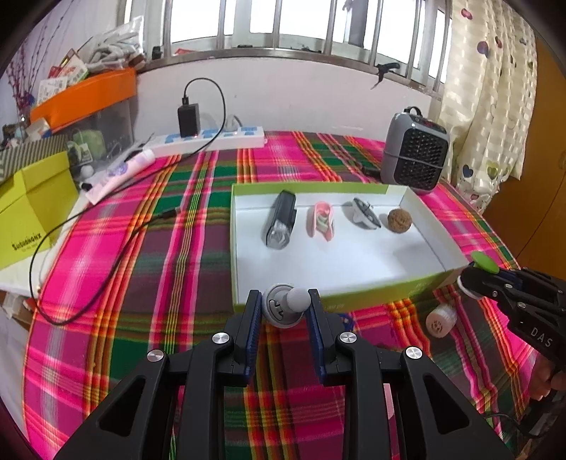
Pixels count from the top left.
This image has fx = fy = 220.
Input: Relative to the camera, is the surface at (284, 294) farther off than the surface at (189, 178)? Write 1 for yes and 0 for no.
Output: 0
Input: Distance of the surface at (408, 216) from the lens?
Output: I'd say 234 mm.
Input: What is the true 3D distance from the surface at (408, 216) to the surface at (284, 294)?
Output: Somewhere around 205 mm.
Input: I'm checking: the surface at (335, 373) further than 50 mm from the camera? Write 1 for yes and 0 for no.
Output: 1
